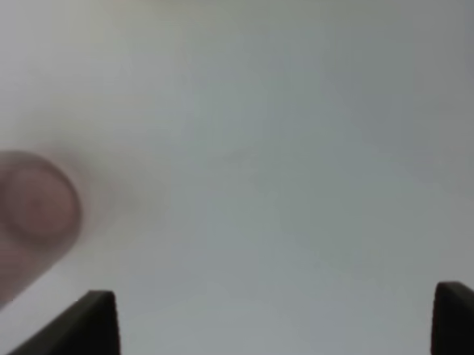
How far is the cup seen at (36, 204) from the end effector fingertips? Answer in inches. Use a full sentence.
The straight-line distance between the gripper tips and the cup seen at (36, 204) is 7.4 inches.
